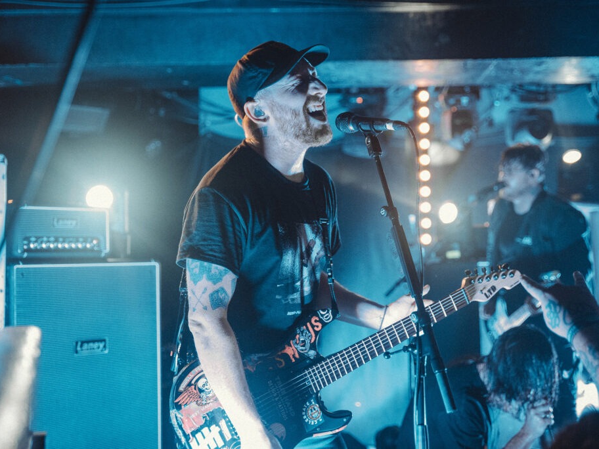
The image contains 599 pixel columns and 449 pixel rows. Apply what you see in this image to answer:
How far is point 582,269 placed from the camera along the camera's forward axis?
10.3ft

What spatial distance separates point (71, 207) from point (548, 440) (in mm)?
3091

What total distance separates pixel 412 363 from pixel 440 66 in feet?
6.25

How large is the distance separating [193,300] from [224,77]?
63.3 inches

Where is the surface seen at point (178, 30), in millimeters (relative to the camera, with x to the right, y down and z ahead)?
(-709, -1143, 2729)

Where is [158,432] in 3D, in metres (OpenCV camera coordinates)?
(-0.72, 1.06, 2.37)

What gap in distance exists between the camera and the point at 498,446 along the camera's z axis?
2.74 meters

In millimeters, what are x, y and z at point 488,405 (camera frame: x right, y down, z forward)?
(1140, 1088, 2777)

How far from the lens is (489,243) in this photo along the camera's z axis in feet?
10.7

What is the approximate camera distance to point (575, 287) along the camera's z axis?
10.1 ft

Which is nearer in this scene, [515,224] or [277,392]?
[277,392]

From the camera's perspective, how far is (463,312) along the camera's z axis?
317cm

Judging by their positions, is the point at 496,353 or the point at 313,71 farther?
the point at 496,353

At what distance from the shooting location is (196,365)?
6.69 ft

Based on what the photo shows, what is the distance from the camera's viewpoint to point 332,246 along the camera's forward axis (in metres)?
2.42

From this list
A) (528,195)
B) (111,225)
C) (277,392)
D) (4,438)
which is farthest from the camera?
(528,195)

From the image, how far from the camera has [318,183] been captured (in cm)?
241

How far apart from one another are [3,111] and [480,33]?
3.03 m

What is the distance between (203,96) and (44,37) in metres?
0.98

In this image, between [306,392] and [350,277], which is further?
[350,277]

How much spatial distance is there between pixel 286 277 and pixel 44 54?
1926mm

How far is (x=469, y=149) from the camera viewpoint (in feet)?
12.7

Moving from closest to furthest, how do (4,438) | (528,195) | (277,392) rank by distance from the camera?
(4,438), (277,392), (528,195)
